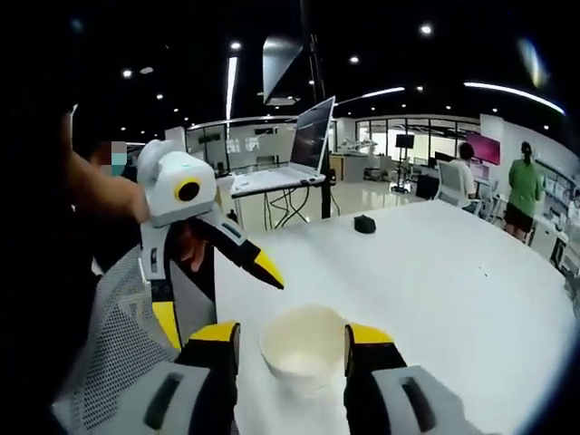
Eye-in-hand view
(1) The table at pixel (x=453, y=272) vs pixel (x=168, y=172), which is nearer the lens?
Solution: Pixel (x=168, y=172).
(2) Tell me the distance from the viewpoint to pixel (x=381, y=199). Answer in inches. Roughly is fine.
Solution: 135 in.
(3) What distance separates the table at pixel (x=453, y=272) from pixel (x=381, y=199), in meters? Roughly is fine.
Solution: 3.48 m.
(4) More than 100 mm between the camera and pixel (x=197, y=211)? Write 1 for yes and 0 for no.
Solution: 1
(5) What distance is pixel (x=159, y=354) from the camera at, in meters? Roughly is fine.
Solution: 0.16 m.
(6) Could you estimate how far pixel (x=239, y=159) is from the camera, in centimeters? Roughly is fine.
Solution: 561 cm.
